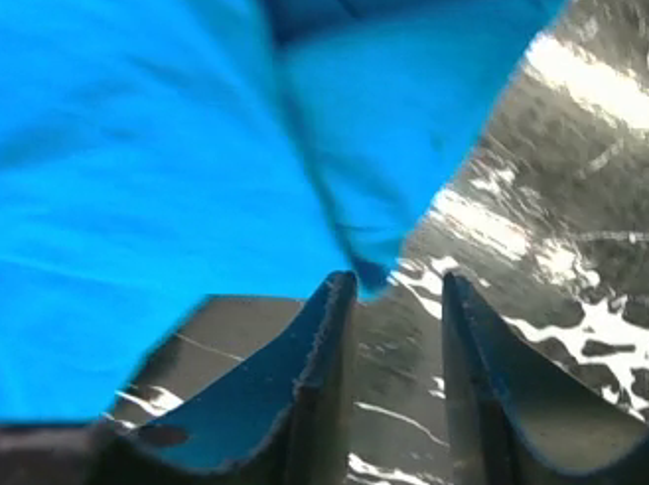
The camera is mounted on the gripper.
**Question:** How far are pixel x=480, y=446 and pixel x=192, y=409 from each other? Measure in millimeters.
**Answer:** 37 millimeters

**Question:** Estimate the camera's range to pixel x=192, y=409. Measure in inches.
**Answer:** 3.5 inches

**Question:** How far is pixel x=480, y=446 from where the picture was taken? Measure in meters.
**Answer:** 0.099 meters

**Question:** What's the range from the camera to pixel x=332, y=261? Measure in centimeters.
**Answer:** 21.0 centimeters

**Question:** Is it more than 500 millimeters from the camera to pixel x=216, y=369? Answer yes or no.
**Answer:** no

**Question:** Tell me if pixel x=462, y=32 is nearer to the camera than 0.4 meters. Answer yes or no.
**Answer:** yes

